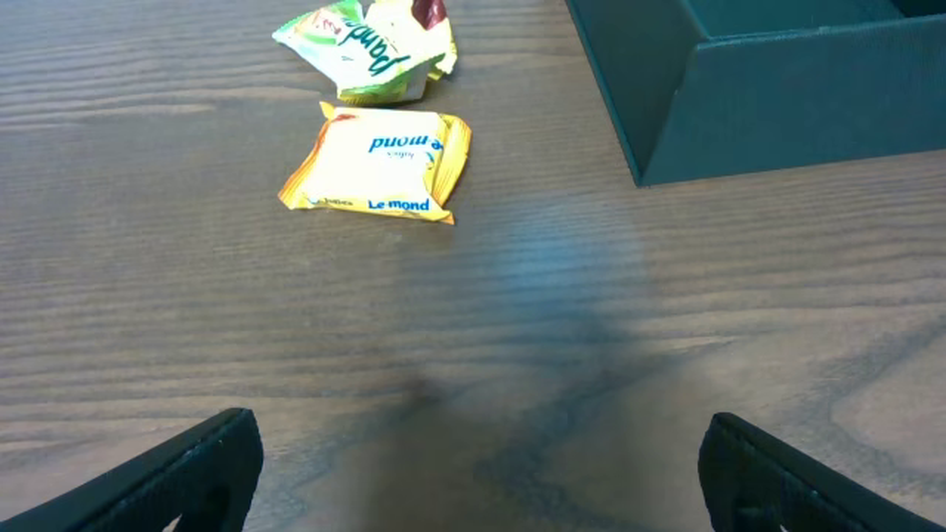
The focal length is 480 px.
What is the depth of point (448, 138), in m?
0.229
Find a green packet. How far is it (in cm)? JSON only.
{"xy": [376, 61], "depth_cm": 23.7}
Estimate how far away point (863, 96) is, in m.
0.191
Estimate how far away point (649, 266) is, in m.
0.213
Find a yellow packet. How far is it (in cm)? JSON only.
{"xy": [382, 164], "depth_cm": 21.7}
